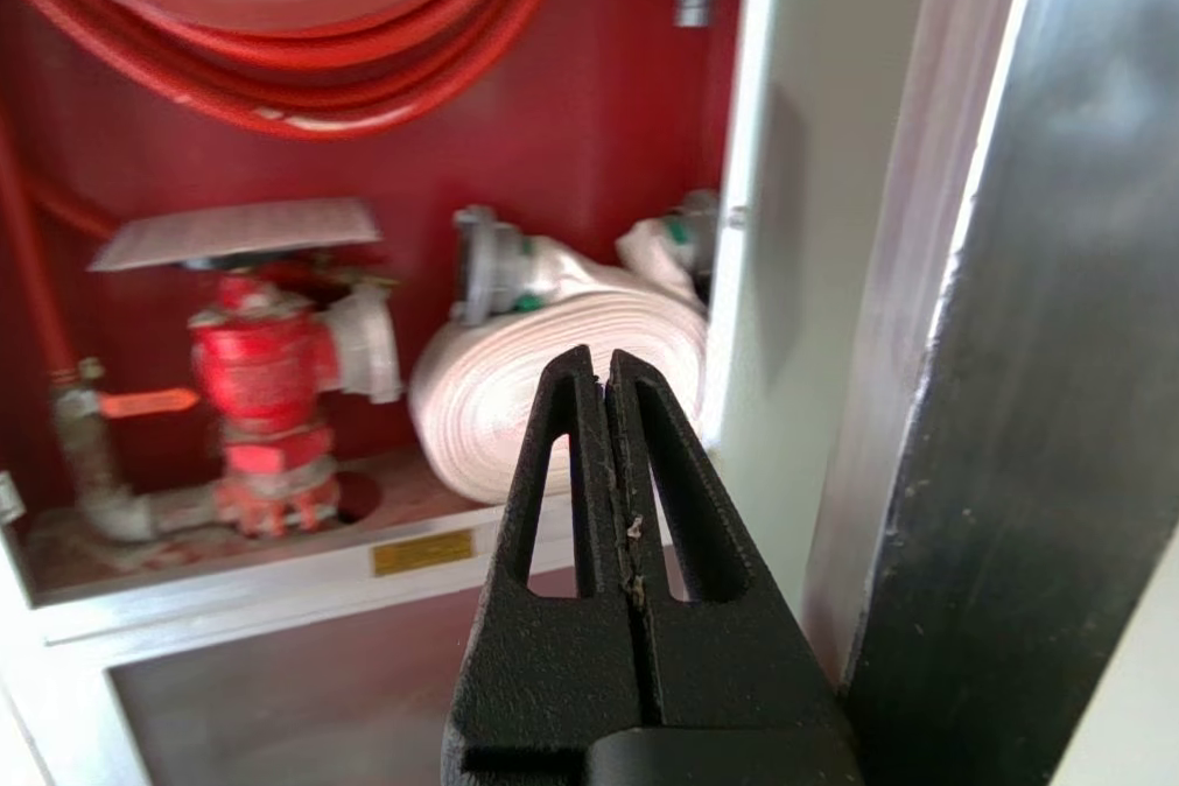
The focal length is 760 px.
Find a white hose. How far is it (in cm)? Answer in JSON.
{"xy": [479, 367], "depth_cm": 66.9}
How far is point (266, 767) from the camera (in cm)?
73.9
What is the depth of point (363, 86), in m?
0.57
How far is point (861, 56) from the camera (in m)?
0.46
